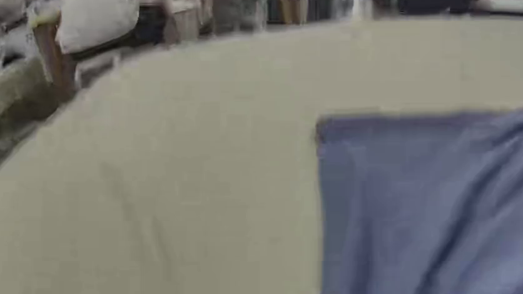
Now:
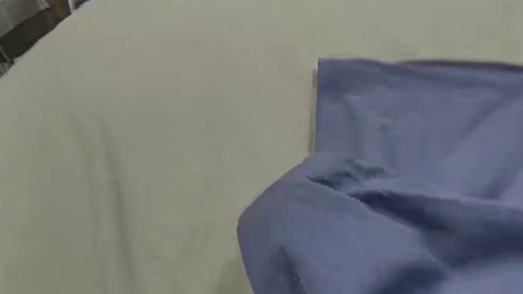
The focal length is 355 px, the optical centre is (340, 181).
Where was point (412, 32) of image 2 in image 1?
[398, 101]
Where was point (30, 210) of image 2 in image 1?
[84, 251]
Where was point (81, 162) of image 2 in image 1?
[130, 213]
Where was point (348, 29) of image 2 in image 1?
[345, 102]
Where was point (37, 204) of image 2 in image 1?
[90, 247]
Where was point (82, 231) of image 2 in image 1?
[140, 265]
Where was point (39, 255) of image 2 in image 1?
[98, 285]
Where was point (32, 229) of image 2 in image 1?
[89, 266]
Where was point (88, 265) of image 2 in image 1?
[149, 289]
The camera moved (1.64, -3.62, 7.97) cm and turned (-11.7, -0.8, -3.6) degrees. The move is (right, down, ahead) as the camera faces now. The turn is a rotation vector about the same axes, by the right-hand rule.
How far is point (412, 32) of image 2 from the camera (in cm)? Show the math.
Same point in image 1: (398, 101)
Lens distortion: too large to triangulate
Depth by eye: about 41.4 cm
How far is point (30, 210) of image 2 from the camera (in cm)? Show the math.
Same point in image 1: (84, 251)
Lens distortion: too large to triangulate
Depth by eye: about 25.9 cm
